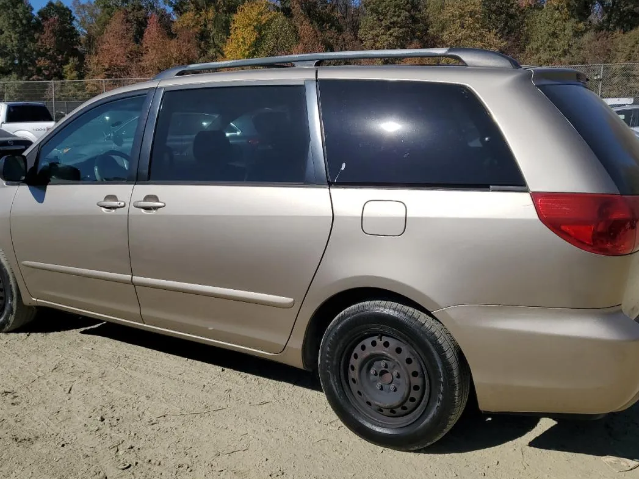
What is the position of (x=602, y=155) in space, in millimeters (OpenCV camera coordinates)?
(1171, -349, 2694)

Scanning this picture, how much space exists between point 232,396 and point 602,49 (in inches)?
1940

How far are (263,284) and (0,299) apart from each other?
8.06 ft

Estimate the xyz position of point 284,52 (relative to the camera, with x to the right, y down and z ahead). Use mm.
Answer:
(-2475, -13260, 45827)

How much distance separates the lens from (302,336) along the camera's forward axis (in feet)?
10.6

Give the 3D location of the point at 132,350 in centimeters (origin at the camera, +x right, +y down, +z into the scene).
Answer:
(-127, 75, 439)

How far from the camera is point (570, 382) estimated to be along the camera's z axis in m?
2.62

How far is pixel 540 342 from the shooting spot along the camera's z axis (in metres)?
2.61

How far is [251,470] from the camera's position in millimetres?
2954

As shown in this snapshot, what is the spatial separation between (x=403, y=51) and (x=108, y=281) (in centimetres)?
217

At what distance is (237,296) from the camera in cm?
336

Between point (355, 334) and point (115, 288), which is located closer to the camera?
point (355, 334)

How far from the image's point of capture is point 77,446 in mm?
3149

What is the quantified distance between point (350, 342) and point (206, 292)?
2.85 feet

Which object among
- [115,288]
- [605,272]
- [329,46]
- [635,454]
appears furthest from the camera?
[329,46]

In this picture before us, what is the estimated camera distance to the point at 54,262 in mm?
4132

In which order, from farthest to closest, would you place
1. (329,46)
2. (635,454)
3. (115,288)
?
1. (329,46)
2. (115,288)
3. (635,454)

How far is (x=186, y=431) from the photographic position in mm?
3297

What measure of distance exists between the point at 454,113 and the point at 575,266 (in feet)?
2.78

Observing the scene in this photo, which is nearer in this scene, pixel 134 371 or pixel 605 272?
pixel 605 272

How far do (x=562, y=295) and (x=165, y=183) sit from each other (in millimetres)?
2161

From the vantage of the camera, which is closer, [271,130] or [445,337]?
[445,337]

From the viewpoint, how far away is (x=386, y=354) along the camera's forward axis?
298 cm
